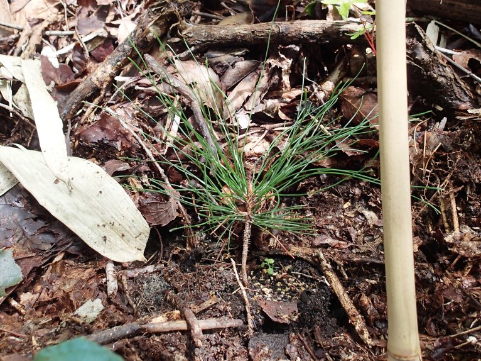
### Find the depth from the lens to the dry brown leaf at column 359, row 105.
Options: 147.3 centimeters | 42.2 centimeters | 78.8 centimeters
42.2 centimeters

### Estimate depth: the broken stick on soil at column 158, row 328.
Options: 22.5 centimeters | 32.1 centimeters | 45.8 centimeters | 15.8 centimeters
32.1 centimeters

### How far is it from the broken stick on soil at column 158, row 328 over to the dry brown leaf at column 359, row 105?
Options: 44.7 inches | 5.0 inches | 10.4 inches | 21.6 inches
10.4 inches

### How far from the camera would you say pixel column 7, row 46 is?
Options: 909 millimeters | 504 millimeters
504 millimeters

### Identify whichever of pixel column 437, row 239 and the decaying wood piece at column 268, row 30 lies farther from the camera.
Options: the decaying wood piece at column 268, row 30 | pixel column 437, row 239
the decaying wood piece at column 268, row 30

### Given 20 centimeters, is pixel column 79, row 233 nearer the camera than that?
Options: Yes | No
No

